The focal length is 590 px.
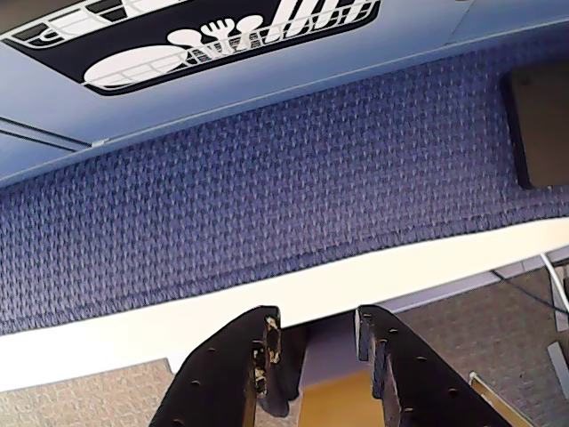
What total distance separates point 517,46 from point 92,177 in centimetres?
26.7

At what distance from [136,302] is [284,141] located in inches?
5.37

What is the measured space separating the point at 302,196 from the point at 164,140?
90 mm

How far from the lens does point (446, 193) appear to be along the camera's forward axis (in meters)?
0.345

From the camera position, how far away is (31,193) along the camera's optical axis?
1.170 feet

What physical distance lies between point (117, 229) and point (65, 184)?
4.3 cm

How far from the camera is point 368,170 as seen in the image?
13.59 inches

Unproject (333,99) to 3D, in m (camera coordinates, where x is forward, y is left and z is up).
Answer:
(0.343, -0.017, 0.065)

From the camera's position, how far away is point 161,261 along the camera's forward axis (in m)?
0.357

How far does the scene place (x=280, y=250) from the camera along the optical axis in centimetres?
35.3

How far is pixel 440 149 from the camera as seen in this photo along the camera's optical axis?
1.121ft

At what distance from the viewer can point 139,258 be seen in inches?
14.09

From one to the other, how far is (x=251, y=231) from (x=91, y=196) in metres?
0.102

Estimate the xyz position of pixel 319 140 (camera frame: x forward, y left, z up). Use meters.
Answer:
(0.345, -0.008, 0.041)

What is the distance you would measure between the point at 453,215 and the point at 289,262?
103 mm

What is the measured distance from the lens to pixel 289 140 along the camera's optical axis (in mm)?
346

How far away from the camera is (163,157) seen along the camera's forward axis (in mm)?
350

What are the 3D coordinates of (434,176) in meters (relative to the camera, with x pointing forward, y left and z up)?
(0.344, -0.076, 0.020)
